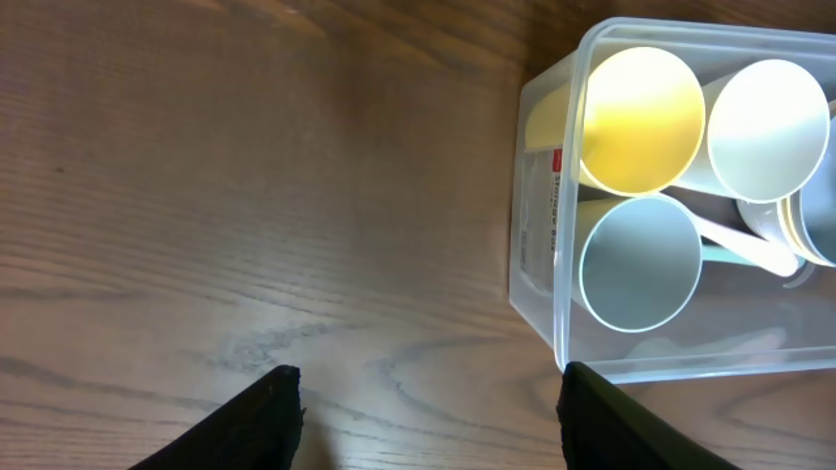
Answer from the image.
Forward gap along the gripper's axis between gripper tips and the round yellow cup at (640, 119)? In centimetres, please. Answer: It's 19.1 centimetres.
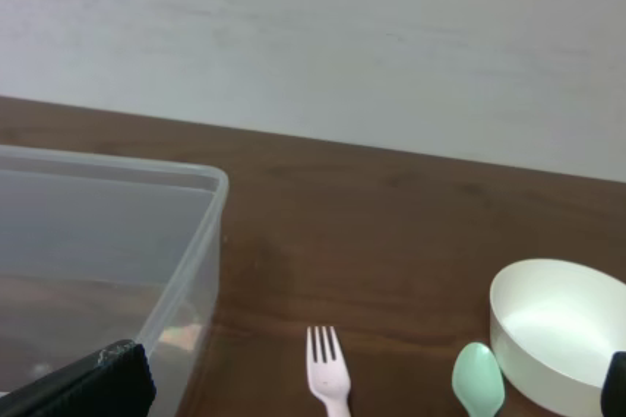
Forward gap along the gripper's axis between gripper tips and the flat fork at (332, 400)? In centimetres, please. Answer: It's 13.9 centimetres.
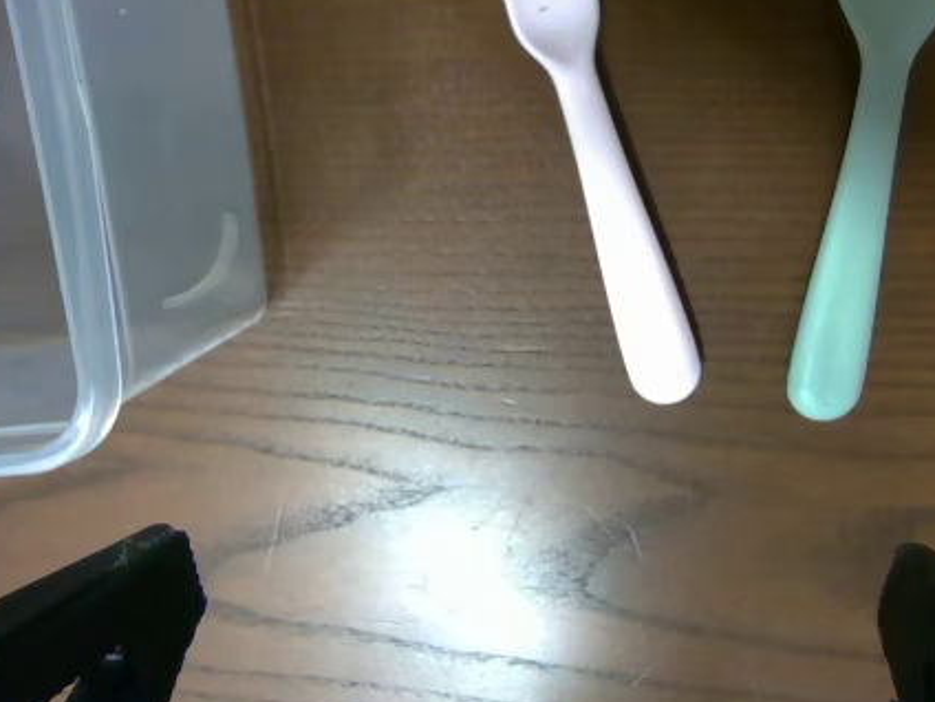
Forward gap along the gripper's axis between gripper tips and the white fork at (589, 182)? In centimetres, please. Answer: It's 13.9 centimetres.
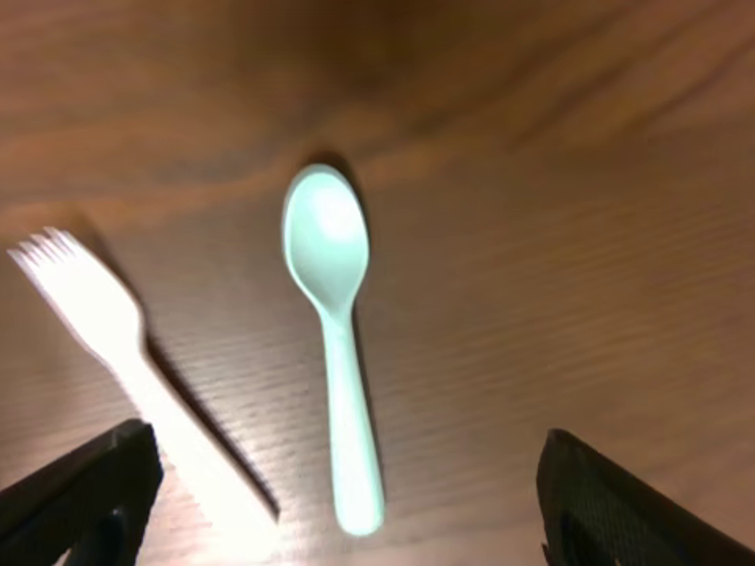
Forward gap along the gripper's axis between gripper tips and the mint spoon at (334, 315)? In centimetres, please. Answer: It's 11.2 centimetres.
